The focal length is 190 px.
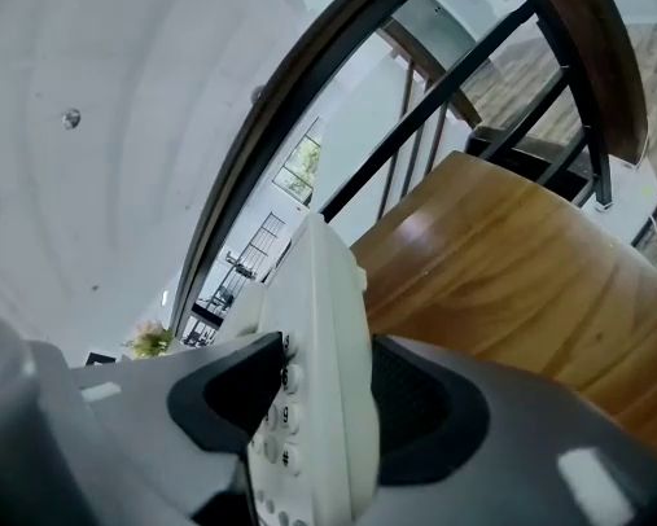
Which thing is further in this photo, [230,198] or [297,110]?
[230,198]

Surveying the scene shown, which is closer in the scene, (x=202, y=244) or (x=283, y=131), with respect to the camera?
(x=283, y=131)

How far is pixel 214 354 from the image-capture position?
0.066 m

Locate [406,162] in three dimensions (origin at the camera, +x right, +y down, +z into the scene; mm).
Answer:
(733, -928, 1611)

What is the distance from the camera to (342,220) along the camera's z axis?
79.64 inches

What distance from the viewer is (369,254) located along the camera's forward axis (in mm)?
385

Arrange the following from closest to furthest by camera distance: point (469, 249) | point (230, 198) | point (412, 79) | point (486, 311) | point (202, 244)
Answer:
point (486, 311), point (469, 249), point (230, 198), point (202, 244), point (412, 79)

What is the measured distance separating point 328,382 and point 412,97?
79.06 inches

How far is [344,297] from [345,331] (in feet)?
0.060

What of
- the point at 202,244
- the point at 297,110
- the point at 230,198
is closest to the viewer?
the point at 297,110

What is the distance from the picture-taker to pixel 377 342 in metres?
0.085

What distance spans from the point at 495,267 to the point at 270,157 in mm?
496

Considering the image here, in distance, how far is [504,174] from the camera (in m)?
0.188

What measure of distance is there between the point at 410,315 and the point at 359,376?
0.528ft

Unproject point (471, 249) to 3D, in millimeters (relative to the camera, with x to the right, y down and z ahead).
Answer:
(162, -12, 194)

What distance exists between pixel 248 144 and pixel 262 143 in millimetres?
34

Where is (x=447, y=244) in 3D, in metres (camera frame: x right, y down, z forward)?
(0.153, -0.022, 0.227)

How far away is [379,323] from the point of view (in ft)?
0.851

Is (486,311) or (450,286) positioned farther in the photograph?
(450,286)

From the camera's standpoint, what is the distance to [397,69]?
47.02 inches

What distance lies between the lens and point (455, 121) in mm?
1354

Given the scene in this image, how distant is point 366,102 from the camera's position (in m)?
1.450

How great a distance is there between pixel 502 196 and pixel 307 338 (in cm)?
26.4
